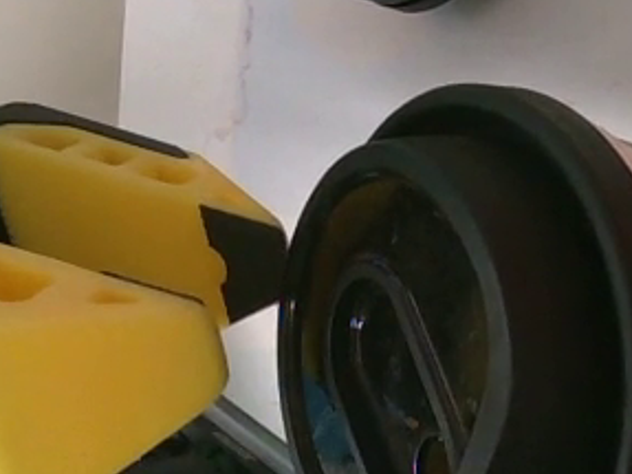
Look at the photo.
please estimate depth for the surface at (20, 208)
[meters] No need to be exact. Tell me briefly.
0.18 metres, roughly.
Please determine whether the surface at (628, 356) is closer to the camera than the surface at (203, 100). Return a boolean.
true
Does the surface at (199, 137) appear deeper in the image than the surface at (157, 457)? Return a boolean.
true
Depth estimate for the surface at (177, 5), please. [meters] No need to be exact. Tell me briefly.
The surface at (177, 5) sits about 0.56 metres away.
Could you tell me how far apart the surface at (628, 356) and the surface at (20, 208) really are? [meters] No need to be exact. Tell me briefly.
About 0.12 metres, straight-line.
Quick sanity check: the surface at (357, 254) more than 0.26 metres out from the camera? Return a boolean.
false
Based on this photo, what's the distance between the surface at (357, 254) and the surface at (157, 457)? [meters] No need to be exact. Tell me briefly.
Approximately 0.35 metres.
